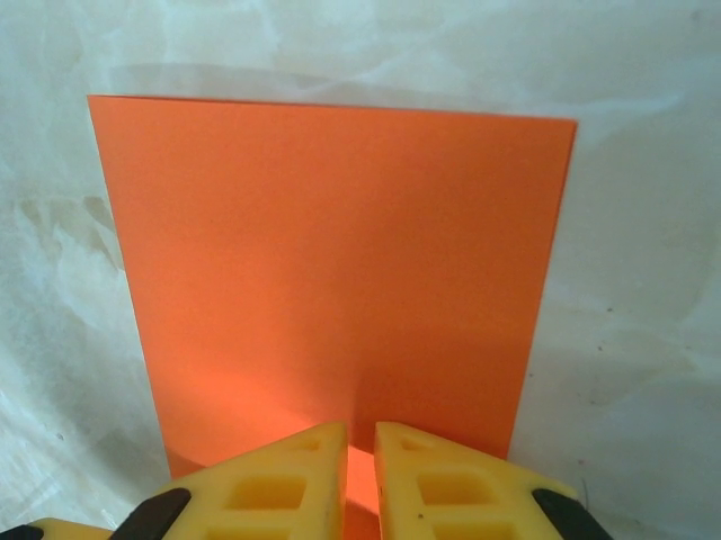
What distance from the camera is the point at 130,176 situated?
105 millimetres

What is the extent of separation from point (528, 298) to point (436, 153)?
27 mm

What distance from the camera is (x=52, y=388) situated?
0.558 feet

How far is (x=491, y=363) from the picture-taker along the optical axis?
0.07 meters

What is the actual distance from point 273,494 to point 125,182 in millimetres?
81

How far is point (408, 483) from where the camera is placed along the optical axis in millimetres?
65

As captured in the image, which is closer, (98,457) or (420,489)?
(420,489)

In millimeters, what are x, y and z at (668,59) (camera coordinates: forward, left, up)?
(51, -36, 25)

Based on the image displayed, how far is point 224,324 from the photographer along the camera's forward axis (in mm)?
107

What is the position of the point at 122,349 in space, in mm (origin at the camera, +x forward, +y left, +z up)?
(134, 72, -23)

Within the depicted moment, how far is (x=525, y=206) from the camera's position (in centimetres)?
6.4

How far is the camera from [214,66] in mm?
83

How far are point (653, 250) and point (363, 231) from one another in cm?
4.4

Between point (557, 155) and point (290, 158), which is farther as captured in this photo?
point (290, 158)

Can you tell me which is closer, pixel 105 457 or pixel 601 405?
pixel 601 405

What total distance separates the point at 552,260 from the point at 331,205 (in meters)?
0.04

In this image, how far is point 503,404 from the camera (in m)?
0.08

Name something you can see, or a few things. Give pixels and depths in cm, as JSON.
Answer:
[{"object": "flat orange panel", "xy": [338, 259], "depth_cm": 8.4}]
